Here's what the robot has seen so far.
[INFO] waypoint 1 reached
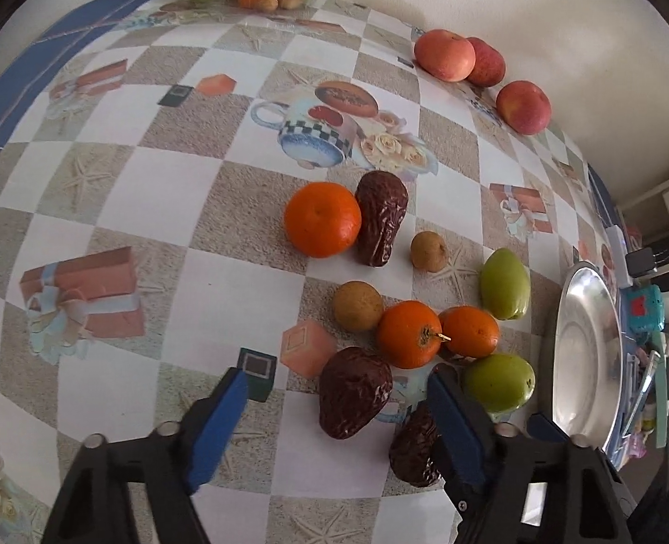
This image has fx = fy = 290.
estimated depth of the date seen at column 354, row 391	11.9 cm.
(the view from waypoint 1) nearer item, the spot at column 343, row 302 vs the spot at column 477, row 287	The spot at column 343, row 302.
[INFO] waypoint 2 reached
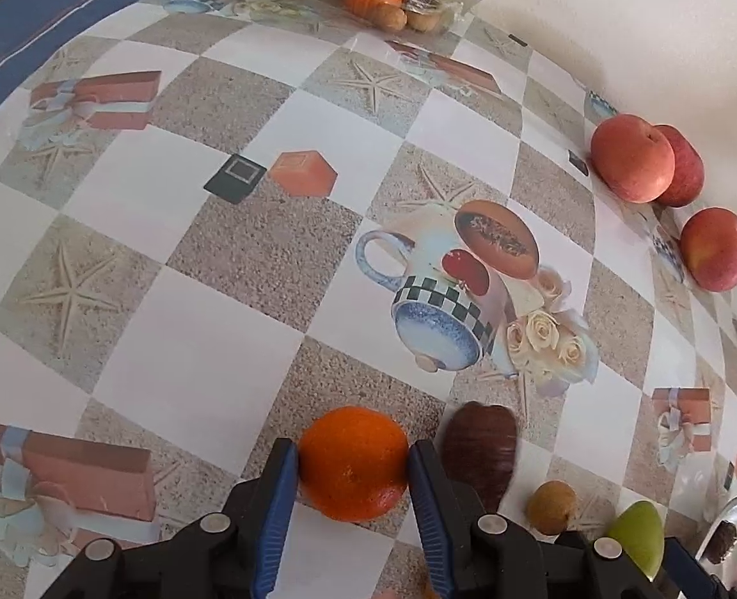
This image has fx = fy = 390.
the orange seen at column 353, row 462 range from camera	11.2 cm.
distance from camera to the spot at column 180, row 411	13.1 cm.
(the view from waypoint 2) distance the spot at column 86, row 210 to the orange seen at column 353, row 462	15.9 cm.
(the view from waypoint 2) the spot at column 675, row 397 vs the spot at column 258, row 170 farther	The spot at column 675, row 397.
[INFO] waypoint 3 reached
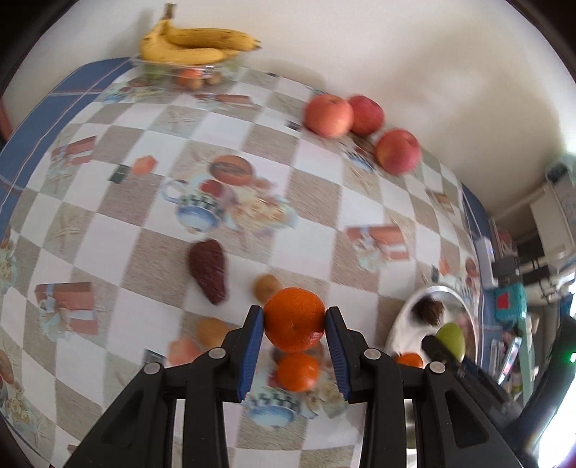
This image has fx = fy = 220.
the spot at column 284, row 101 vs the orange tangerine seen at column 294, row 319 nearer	The orange tangerine seen at column 294, row 319.
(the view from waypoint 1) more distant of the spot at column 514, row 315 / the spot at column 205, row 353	The spot at column 514, row 315.
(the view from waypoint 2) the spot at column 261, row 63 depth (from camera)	20.2 cm.
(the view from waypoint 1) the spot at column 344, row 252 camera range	16.7 cm.
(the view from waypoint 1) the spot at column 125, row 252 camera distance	12.8 cm.
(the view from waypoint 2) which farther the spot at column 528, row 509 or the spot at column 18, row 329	The spot at column 528, row 509.
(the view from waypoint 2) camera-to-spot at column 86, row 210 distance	14.5 cm.
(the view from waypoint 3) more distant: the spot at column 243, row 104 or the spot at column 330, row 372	The spot at column 243, row 104.
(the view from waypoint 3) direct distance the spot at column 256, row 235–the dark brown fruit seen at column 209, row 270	6.7 cm.
